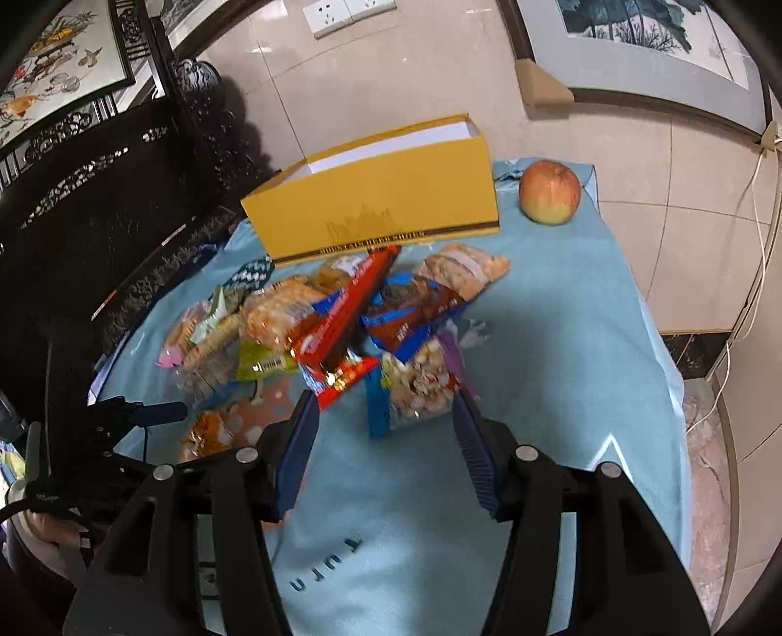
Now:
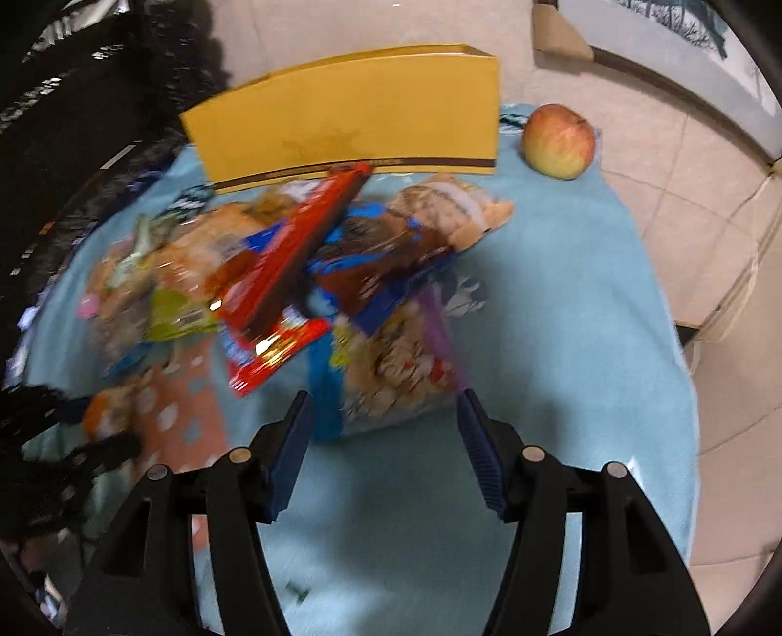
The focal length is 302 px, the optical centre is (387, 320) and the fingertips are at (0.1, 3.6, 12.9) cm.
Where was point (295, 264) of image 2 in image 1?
[352, 321]
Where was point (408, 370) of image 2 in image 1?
[432, 384]
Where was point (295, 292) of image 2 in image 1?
[354, 340]
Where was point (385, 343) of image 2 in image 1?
[416, 368]
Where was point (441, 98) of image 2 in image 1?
[446, 178]
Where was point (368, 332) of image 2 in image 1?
[404, 362]
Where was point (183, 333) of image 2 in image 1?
[267, 374]
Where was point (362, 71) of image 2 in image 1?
[384, 161]
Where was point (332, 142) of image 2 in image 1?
[367, 221]
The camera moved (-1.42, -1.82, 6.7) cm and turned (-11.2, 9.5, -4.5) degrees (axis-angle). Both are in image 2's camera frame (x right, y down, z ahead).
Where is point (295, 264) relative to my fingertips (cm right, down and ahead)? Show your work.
Match in image 1: (352, 321)
Lens distortion: too large to triangulate
Depth ≈ 14.5 cm
Right of the camera ≈ -4.6 cm
Down from the camera ≈ -2.8 cm
Offset = (right, down, depth) − fingertips = (-4.6, -2.8, 14.5) − (0.1, 3.6, 12.9) = (-4.7, -6.4, 1.6) cm
Is that point where the fingertips would close? no
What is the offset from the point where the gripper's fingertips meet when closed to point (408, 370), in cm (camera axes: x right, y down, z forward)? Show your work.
Match in image 1: (432, 384)
Lens distortion: small
Without the rotation = (432, 384) rotated by (11.2, -9.5, 4.5) degrees = (378, 325)
Parallax in y = 325 − 370 = -45 px
Pixels from centre = 325 − 320 = 5 px
Depth = (focal length × move down − pixels from centre × move ahead) / parallax = (302 × (-1.82) − 5 × 6.7) / (-45) = (-549.64 − 33.5) / (-45) = -583.14 / (-45) = 13.0 cm
Right of the camera = (x − centre x) × depth / focal length = (408 − 387) × 13.0 / 302 = 0.9 cm
Down from the camera = (y − centre y) × depth / focal length = (370 − 320) × 13.0 / 302 = 2.2 cm
Offset = (right, down, depth) − fingertips = (0.9, 2.2, 13.0) − (0.1, 3.6, 12.9) = (0.8, -1.4, 0.1) cm
Is that point where the fingertips would close? maybe
